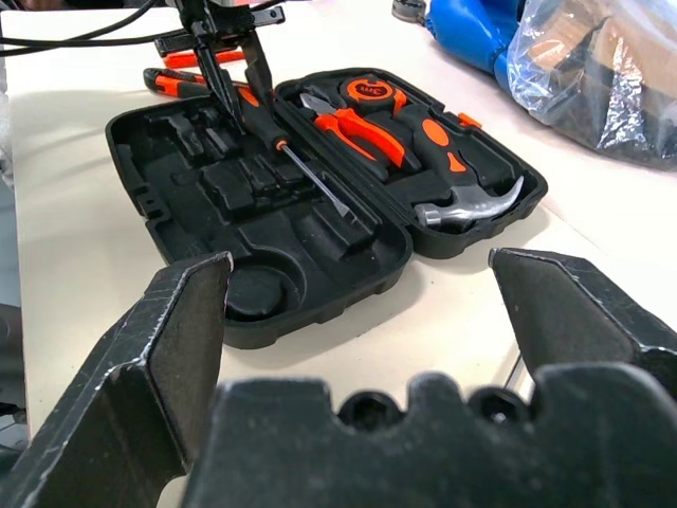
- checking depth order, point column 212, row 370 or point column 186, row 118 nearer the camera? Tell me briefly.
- Point column 212, row 370.
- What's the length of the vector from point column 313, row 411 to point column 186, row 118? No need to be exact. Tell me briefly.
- Approximately 36 centimeters.
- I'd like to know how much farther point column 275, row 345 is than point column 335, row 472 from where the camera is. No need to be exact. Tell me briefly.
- Something like 19 centimeters.
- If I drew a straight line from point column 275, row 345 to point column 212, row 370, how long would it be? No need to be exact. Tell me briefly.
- Approximately 15 centimeters.
